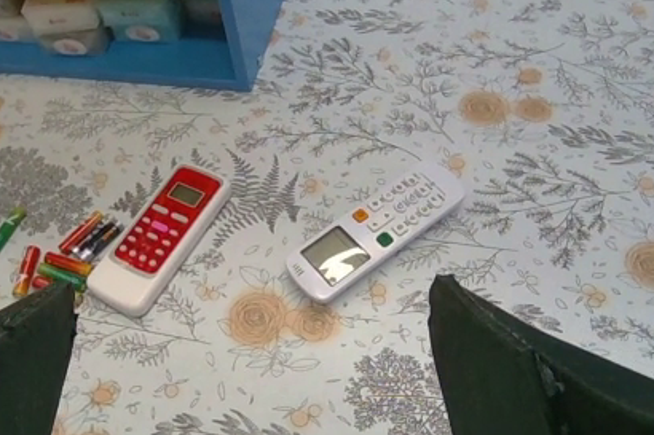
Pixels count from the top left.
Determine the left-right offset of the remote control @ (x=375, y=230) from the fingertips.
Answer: About 8.5cm right, I think.
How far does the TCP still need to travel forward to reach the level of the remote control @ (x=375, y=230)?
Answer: Around 20.0cm forward.
